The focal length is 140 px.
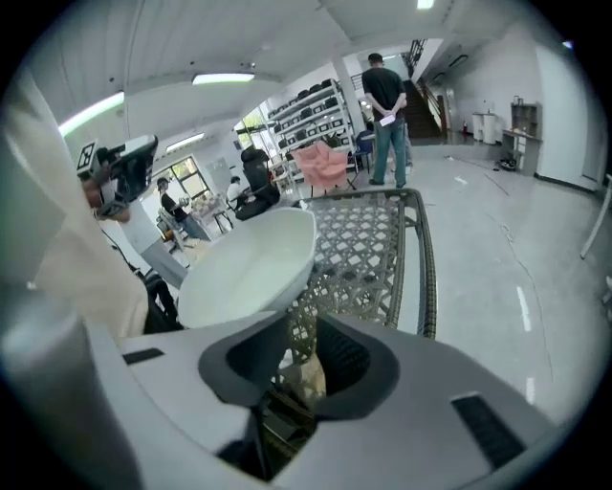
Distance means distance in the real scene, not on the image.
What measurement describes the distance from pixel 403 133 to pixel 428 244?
1.967 metres

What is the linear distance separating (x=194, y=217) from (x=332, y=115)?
3.376 m

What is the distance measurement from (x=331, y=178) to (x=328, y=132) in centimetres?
172.0

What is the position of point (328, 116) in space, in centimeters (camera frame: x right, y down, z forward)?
(52.2, -270.7, 252.8)

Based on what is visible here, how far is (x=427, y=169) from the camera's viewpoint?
75.77 inches

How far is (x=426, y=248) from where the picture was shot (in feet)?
0.760

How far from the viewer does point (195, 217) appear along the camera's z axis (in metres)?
2.085

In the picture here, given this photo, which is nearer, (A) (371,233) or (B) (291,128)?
(A) (371,233)

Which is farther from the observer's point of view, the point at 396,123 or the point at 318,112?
the point at 318,112

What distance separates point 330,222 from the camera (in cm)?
42.8

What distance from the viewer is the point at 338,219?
1.397 ft

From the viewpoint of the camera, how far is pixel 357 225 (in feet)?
1.220

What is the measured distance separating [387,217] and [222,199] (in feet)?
9.186

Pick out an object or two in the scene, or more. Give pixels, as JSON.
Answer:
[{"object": "tan sponge", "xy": [305, 375]}]

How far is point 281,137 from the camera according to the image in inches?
134.92

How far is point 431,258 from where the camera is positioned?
0.697 feet

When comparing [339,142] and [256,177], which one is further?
[339,142]

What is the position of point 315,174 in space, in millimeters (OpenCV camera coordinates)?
(149, -929, 1904)
